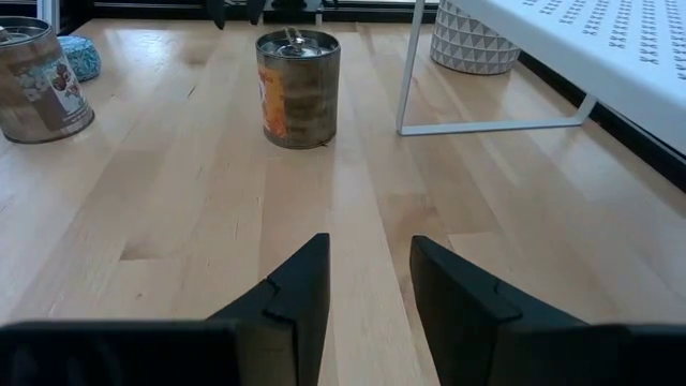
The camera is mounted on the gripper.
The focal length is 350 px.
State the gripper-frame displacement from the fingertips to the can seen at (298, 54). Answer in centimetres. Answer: Go 4.6 cm left, 6.1 cm up and 21.8 cm forward.
